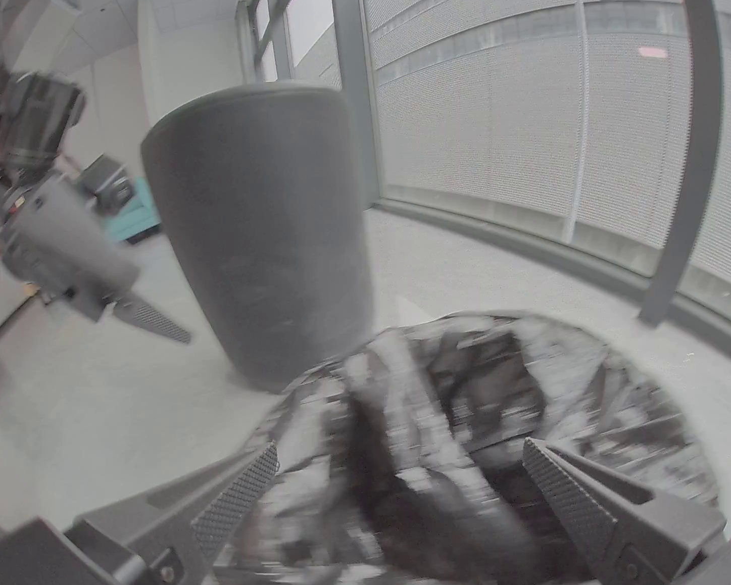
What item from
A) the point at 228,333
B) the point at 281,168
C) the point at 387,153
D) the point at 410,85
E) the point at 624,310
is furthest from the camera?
the point at 387,153

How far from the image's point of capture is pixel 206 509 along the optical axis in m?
0.044

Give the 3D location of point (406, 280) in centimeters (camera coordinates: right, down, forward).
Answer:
(11.5, -3.6, 73.9)

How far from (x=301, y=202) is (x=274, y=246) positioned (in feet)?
0.198

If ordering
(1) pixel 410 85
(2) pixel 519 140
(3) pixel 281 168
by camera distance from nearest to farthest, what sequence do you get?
(3) pixel 281 168
(2) pixel 519 140
(1) pixel 410 85

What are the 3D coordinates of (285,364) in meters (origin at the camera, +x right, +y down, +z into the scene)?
(-0.124, 0.108, 0.385)

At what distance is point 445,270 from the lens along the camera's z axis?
752 millimetres

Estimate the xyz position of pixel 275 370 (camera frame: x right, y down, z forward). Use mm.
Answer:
(-143, 119, 392)

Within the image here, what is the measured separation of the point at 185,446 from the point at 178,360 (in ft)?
0.911

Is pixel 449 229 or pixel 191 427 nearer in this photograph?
pixel 191 427

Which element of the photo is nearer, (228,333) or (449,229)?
(228,333)

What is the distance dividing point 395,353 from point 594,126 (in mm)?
821

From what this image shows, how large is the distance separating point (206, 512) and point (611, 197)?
2.947ft

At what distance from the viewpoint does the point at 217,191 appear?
261 millimetres

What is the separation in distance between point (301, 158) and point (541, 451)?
1.080 ft

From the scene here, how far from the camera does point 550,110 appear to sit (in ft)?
1.845

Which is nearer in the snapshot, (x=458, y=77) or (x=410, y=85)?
(x=458, y=77)

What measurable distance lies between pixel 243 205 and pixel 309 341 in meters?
0.203

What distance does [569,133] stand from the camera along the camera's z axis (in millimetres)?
548

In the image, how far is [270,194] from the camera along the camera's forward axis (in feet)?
0.923

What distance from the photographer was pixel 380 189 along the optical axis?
1.524m

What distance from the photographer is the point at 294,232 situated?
1.024 ft

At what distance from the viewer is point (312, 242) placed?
0.331 m
